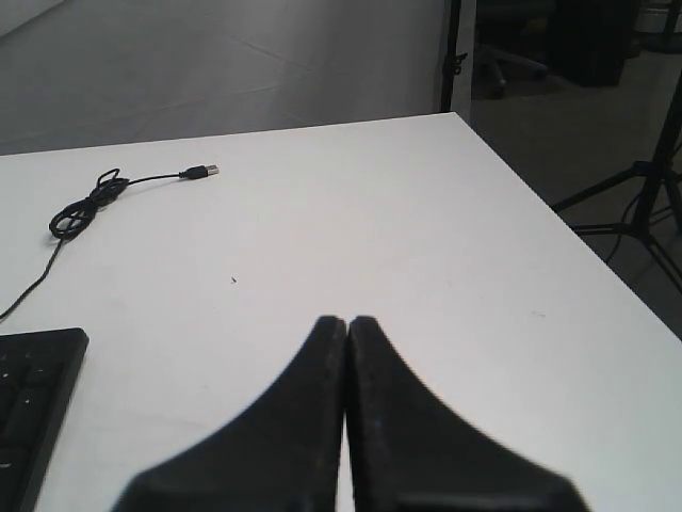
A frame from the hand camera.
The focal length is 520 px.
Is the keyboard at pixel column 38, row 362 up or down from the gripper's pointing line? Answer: down
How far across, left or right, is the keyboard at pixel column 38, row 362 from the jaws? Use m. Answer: left 0.184 m
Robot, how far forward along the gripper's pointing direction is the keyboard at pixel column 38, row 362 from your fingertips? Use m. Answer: 0.179 m
